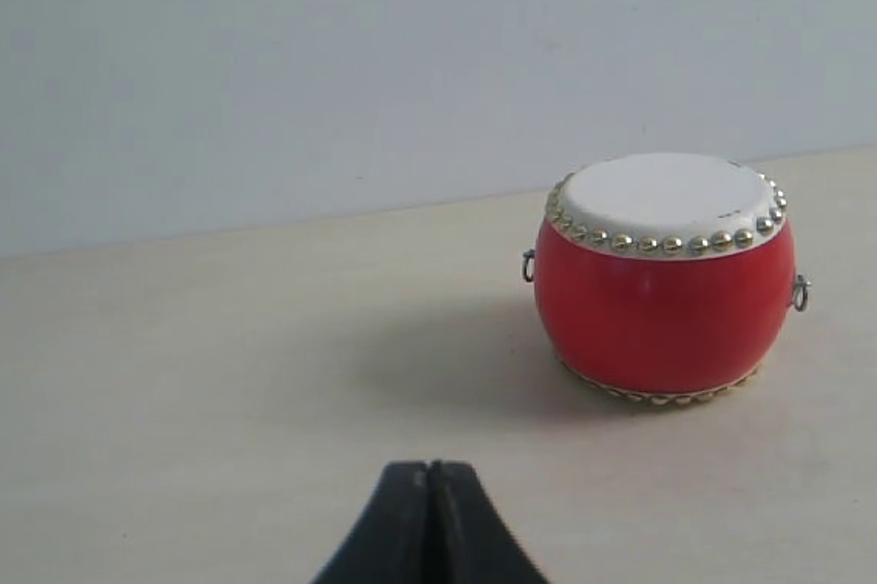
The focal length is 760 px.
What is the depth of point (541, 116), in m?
0.652
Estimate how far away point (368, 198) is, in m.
0.682
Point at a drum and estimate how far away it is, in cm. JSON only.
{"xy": [658, 264], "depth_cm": 36.6}
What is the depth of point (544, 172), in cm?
68.1
